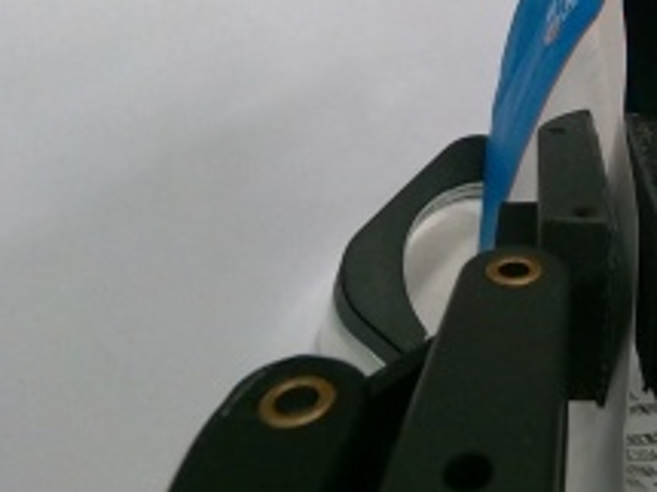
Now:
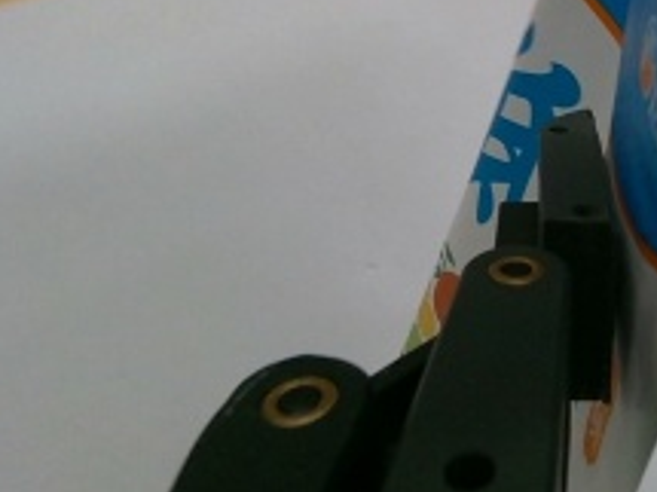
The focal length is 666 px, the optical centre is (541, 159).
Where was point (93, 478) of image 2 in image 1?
out of view
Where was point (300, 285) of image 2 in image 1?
out of view
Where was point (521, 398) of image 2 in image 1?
on the gripper
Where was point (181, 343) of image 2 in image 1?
out of view
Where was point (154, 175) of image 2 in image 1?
out of view
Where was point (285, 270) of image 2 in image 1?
out of view
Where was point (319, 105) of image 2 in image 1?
out of view
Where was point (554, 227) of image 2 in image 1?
on the gripper
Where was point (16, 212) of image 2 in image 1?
out of view
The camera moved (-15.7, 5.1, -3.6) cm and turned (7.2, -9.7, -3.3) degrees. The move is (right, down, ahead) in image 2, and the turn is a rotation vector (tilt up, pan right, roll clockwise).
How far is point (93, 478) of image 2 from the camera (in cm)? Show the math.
In image 1: out of view, so can't triangulate
Depth by eye ≈ 16.1 cm
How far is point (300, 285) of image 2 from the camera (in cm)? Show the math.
In image 1: out of view, so can't triangulate
Depth by eye ≈ 20.4 cm
